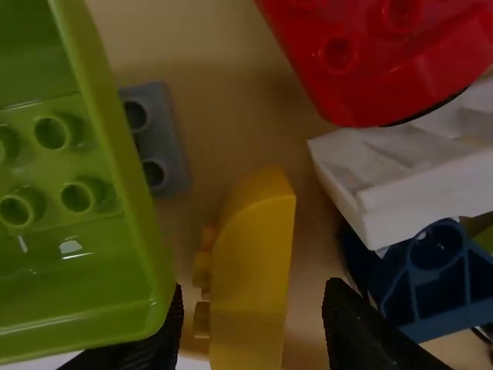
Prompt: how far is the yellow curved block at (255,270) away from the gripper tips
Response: 21 millimeters away.

